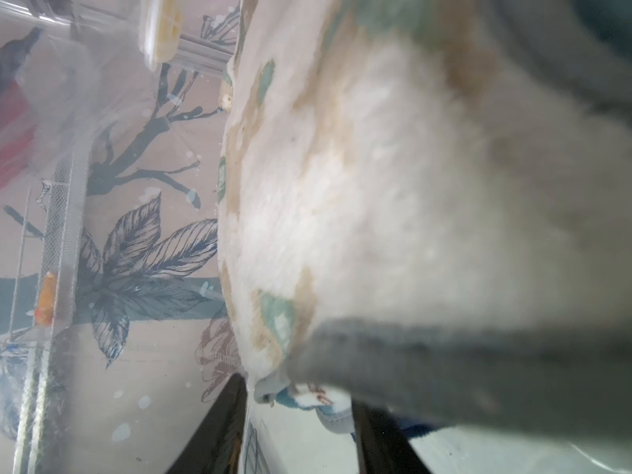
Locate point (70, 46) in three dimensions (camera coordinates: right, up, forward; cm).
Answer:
(-47.2, 34.0, 46.3)

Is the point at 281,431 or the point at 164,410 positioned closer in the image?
the point at 281,431

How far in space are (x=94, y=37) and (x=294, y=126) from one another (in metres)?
0.664

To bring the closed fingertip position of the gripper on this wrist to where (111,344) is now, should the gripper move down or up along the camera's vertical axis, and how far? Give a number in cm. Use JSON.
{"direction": "down", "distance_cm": 14.8}

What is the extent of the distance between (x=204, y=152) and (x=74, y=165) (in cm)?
24.1

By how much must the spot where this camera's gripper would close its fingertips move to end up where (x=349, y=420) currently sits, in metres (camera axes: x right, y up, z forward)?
(0.023, -0.029, 0.030)

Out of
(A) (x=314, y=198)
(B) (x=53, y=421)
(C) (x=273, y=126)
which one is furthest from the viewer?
(B) (x=53, y=421)

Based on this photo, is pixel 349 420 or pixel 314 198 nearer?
pixel 314 198

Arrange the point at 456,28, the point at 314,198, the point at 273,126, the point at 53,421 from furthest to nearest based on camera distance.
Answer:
the point at 53,421 → the point at 273,126 → the point at 314,198 → the point at 456,28

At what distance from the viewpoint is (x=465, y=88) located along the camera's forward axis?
0.161ft

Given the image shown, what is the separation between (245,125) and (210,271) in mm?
505

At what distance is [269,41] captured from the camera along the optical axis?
126mm

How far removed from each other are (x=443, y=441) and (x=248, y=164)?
17.2 cm

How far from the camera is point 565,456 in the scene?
0.111 metres

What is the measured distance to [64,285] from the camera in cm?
39.2

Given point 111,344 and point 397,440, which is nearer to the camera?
point 397,440

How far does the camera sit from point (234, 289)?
160mm

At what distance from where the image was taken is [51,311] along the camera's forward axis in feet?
1.203

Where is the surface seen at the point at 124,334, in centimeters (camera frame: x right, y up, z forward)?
(-38.5, -18.2, 50.1)

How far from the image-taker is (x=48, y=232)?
1.391ft

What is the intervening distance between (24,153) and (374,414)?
0.691 meters

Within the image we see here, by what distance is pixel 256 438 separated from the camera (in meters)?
0.468

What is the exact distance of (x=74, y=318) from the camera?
1.528 ft

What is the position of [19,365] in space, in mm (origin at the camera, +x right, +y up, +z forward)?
(-528, -212, 427)

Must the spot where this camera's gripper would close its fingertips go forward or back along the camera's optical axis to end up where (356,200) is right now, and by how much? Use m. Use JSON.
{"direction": "back", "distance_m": 0.033}

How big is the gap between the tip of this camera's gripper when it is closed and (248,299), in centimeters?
5.4

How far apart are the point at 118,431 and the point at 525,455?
25.87 inches
